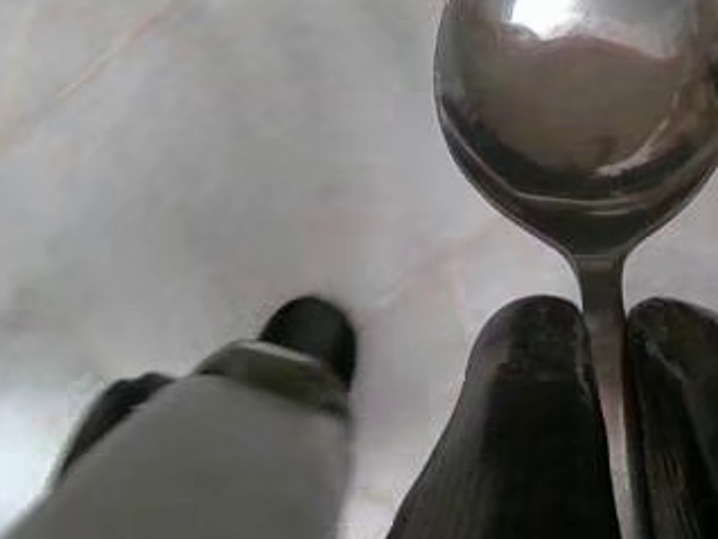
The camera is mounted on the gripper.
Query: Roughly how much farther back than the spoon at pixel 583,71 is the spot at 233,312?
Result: The offset in depth of the spot at 233,312 relative to the spoon at pixel 583,71 is 552 mm.
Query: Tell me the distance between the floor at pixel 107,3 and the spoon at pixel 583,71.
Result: The real-world distance between the floor at pixel 107,3 and the spoon at pixel 583,71 is approximately 621 mm.
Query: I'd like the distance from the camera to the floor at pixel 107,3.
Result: The distance from the camera to the floor at pixel 107,3 is 666 mm.
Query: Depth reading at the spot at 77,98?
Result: The spot at 77,98 is at a depth of 667 mm.
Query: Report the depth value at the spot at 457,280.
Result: The spot at 457,280 appears at a camera distance of 643 mm.
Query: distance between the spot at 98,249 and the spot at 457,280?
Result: Going straight from the spot at 98,249 to the spot at 457,280 covers 252 mm.
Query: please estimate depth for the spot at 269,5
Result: Relative to the camera, the spot at 269,5 sits at a depth of 657 mm.
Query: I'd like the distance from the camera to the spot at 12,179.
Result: Relative to the camera, the spot at 12,179 sits at a depth of 669 mm.
